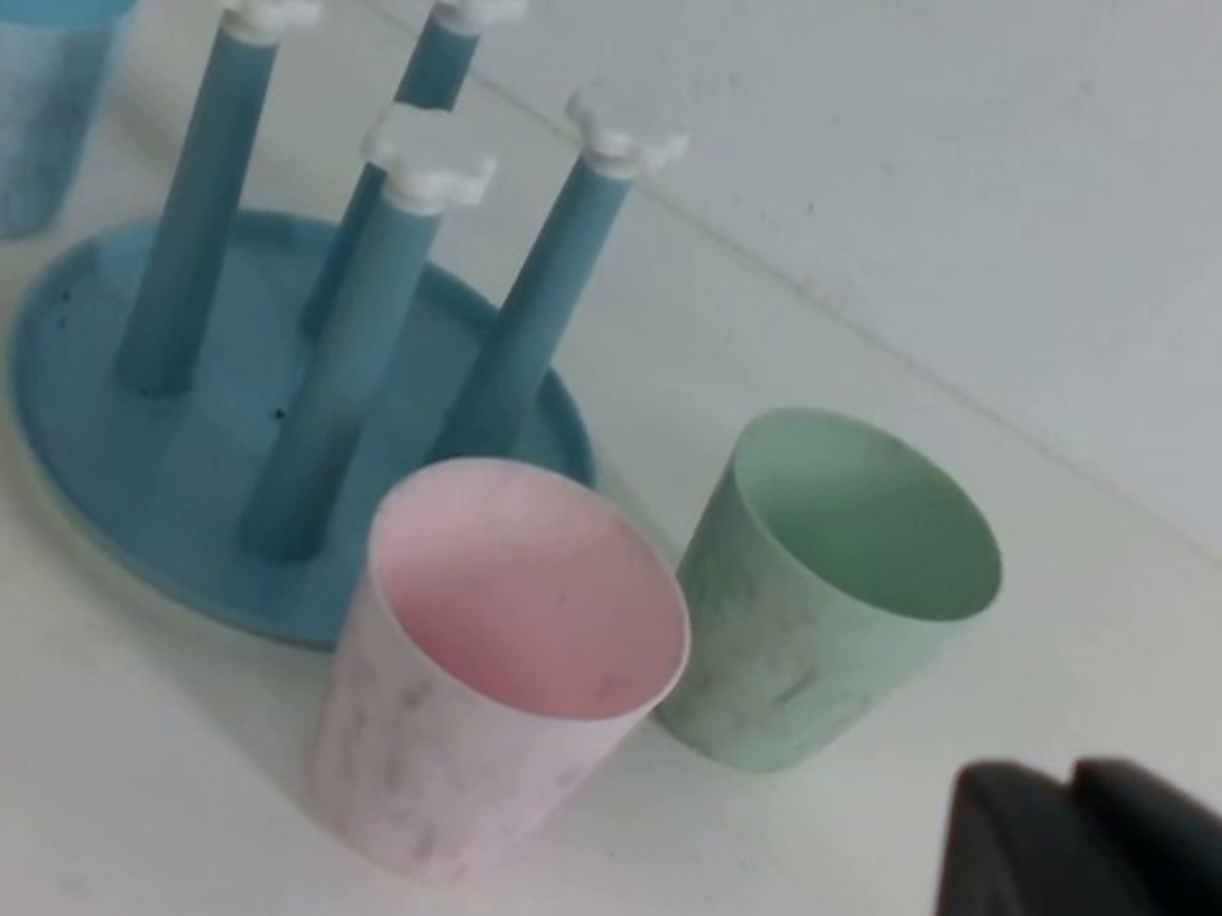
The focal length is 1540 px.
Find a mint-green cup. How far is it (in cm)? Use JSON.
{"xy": [838, 560], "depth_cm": 46.1}
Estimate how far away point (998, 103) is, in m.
0.594
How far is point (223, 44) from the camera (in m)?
0.400
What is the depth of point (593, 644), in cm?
38.4
